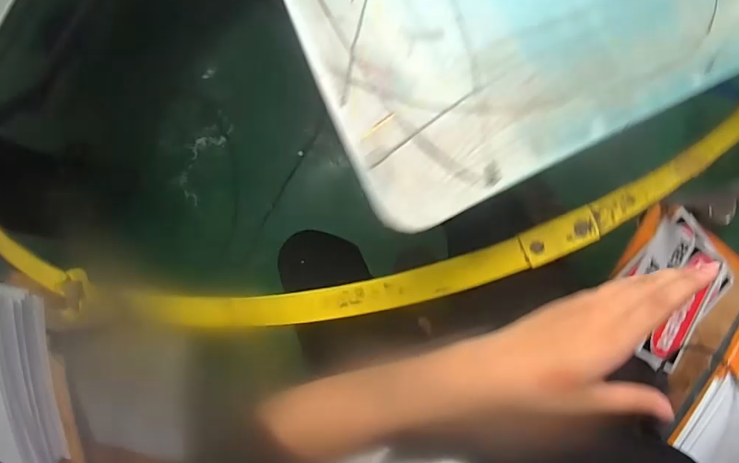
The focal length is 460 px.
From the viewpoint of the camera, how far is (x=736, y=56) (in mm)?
363

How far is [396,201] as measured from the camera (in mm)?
426

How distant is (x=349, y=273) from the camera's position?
0.927m

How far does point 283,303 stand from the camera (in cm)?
60.9

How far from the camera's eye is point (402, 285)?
0.572 metres

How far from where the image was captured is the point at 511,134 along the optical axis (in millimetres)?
410

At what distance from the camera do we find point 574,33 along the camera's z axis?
40.0 centimetres
